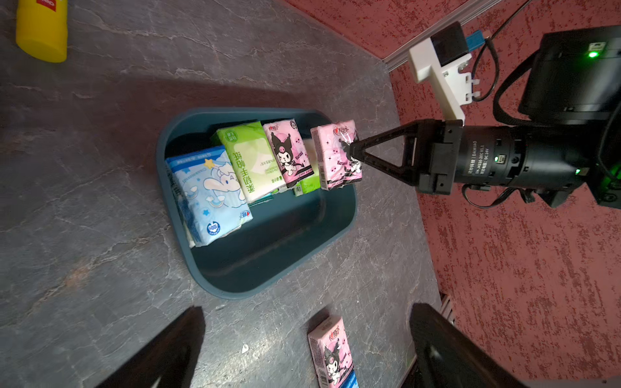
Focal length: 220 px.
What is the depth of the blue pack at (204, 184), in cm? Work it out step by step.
Actual size ≈ 7.2 cm
Endpoints: (192, 153), (225, 235)
Size in the image = √((225 − 192)² + (235 − 153)²) = 88 px
Distance = focal length × actual size / size in the image = 220 × 7.2 / 88 = 18.0 cm
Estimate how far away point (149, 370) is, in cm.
6.3
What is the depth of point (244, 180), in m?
0.216
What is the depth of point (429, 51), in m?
0.211
